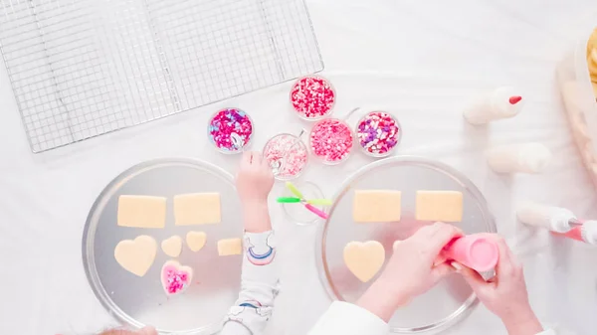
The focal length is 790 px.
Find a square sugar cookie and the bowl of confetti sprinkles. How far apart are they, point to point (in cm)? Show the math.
Square sugar cookie: at (376, 206), depth ~ 131.2 cm
Bowl of confetti sprinkles: at (286, 156), depth ~ 130.9 cm
Offset in the image plane ~ 17.2 cm
Depth offset = 131.2 - 130.9 = 0.3 cm
Straight-line distance = sqrt(offset in the image plane**2 + depth offset**2) = sqrt(17.2**2 + 0.3**2) = 17.2 cm
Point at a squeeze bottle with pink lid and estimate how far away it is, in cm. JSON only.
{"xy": [474, 251], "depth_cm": 105.6}
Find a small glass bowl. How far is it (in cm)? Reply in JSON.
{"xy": [302, 112], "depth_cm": 132.6}
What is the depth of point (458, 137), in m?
1.347
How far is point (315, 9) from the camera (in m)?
1.358
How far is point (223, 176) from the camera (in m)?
1.321
